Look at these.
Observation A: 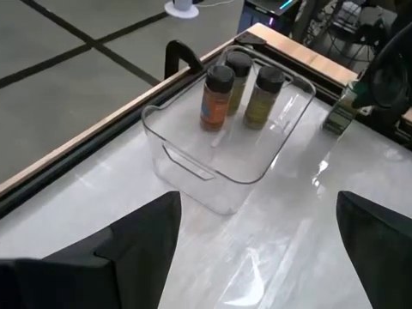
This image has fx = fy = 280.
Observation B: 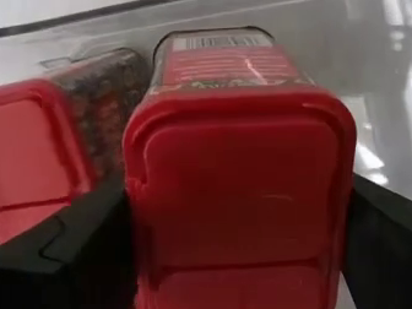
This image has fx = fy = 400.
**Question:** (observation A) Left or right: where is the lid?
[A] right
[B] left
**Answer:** A

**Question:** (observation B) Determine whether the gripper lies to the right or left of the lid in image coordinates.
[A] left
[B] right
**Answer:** B

